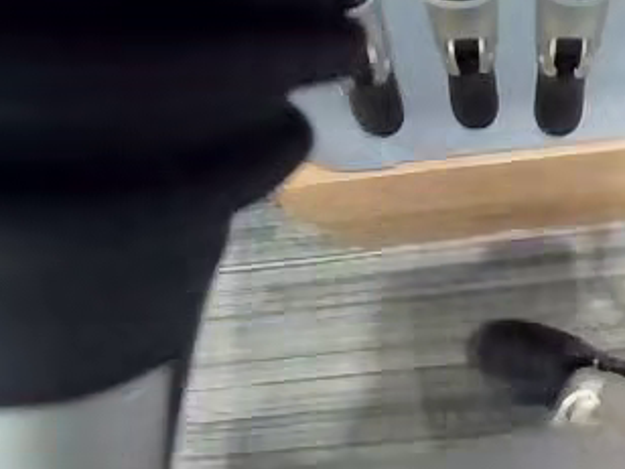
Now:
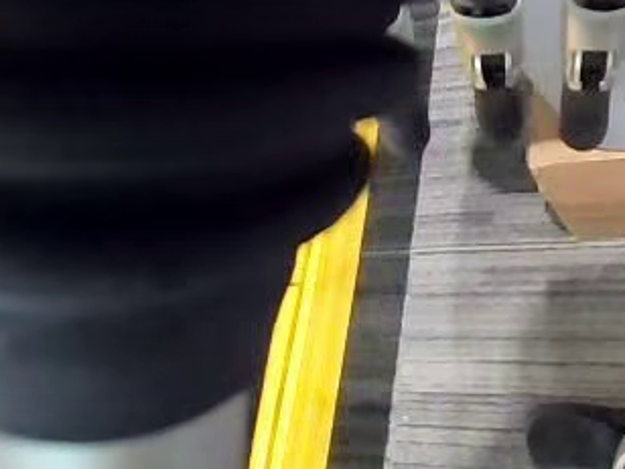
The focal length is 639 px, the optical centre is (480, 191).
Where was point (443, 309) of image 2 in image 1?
[226, 333]
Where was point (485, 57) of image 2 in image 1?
moved
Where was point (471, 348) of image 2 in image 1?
[258, 370]
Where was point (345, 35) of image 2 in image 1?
on the gripper
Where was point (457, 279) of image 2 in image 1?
[240, 300]
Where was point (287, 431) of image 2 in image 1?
out of view
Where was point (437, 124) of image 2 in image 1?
hidden
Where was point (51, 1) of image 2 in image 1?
on the gripper
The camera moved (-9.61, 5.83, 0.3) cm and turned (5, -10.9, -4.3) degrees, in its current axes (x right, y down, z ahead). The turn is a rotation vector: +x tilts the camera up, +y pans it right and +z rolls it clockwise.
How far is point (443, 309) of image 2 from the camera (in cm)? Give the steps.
In image 1: (226, 333)
Lens distortion: small
With the camera's turn undone = (226, 333) rotated by (-5, 10.9, 4.3) degrees = (343, 369)
Shift in x = 343 - 443 = -100 px
Pixels from centre = 343 - 480 = -137 px
Depth = (focal length × move right - pixels from centre × move ahead) / shift = (639 × (-9.61) - (-137) × 0.3) / (-100) = (-6140.79 - (-41.1)) / (-100) = -6099.69 / (-100) = 61.0 cm
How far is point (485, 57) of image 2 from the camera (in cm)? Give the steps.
In image 1: it moved, so can't triangulate
Depth ≈ 22.3 cm
